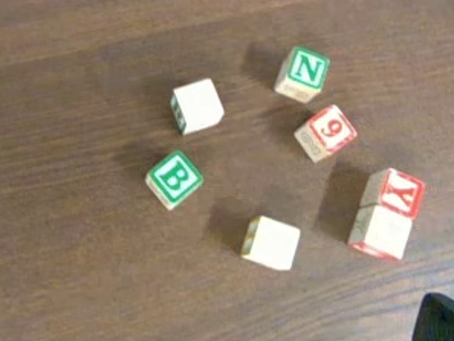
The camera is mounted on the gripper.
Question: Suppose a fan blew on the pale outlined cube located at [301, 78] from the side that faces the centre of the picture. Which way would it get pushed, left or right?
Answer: right

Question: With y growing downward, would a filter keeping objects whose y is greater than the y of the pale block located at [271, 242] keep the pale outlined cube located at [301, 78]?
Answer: no

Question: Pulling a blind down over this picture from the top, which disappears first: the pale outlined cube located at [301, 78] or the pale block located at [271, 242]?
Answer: the pale outlined cube

